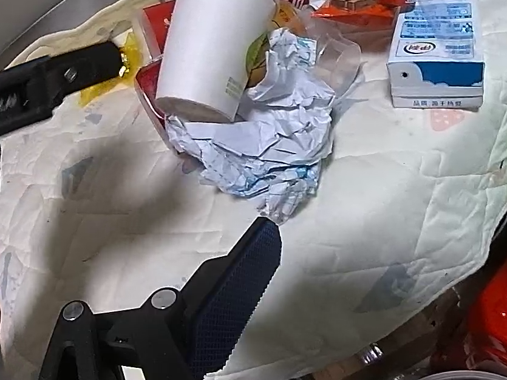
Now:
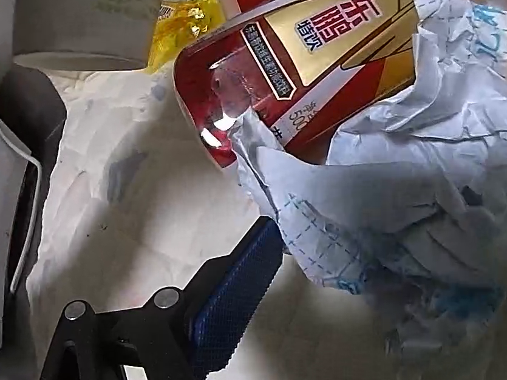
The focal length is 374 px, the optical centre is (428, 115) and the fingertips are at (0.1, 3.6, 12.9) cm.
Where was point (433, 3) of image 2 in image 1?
[276, 38]
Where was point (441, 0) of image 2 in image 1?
[281, 36]
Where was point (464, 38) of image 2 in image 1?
[293, 55]
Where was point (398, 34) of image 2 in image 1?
[259, 56]
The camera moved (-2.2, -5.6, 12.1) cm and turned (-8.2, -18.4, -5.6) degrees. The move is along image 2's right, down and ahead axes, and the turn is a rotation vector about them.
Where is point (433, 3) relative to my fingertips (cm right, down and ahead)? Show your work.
Same point in image 1: (276, 38)
Lens distortion: too large to triangulate
Depth ≈ 13.7 cm
Right of the camera = (x - centre x) * depth / focal length = (433 - 428) * 13.7 / 374 = 0.2 cm
Down from the camera = (y - centre y) * depth / focal length = (3 - 115) * 13.7 / 374 = -4.1 cm
From the fingertips = (right, down, depth) - fingertips = (0.2, -4.1, 13.7) - (0.1, 3.6, 12.9) = (0.1, -7.7, 0.8) cm
Between the fingers? no
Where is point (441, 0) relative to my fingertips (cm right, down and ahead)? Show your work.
Same point in image 1: (281, 36)
Lens distortion: too large to triangulate
Depth ≈ 13.8 cm
Right of the camera ≈ 0.5 cm
Down from the camera ≈ -4.4 cm
From the fingertips = (right, down, depth) - fingertips = (0.5, -4.4, 13.8) - (0.1, 3.6, 12.9) = (0.4, -8.0, 0.9) cm
Between the fingers? no
